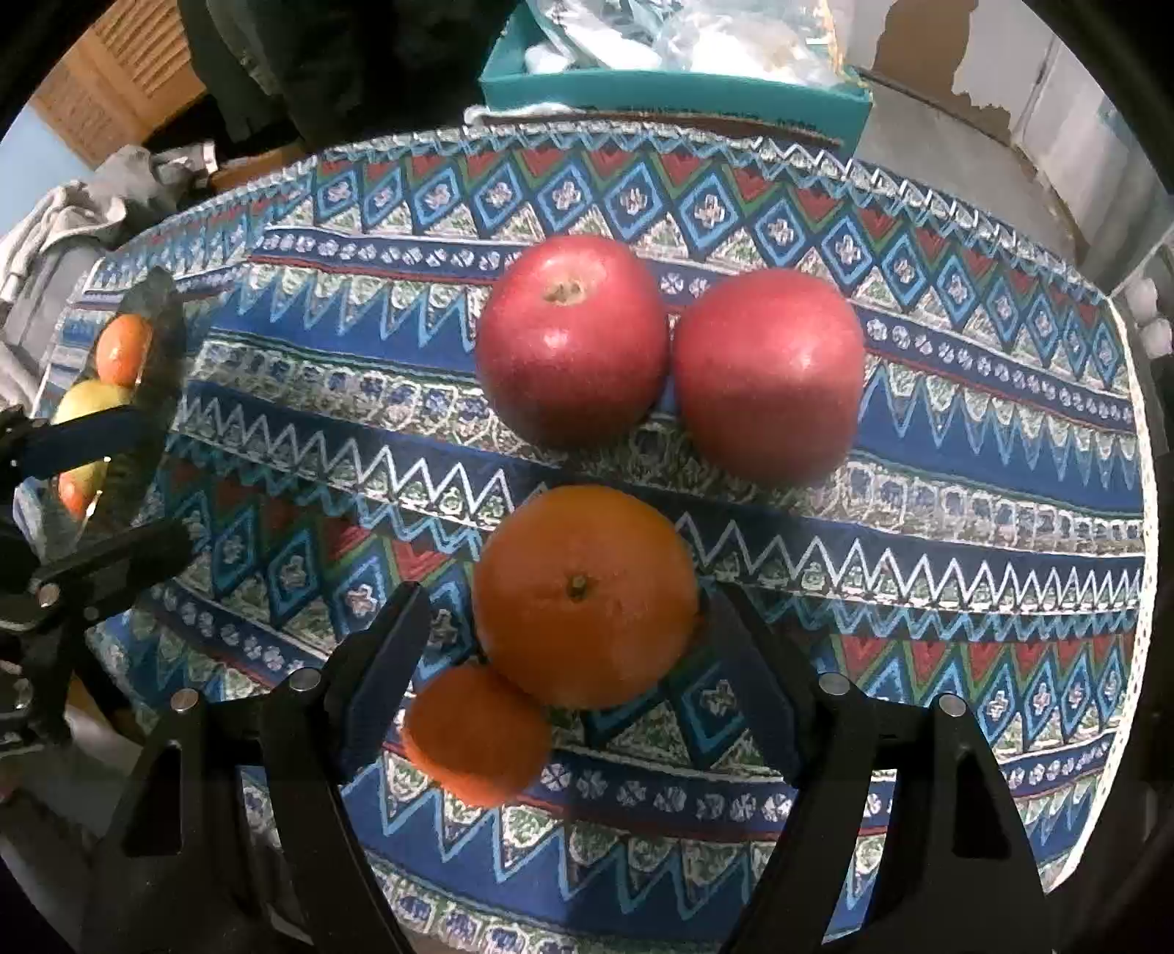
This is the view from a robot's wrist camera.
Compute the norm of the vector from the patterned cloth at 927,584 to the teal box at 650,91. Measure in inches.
around 15.5 in
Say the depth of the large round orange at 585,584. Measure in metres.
around 0.108 m
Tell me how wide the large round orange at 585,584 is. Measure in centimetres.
around 6.1 cm
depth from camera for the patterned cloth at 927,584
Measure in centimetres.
around 13.8 cm
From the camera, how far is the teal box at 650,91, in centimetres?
around 27.0 cm
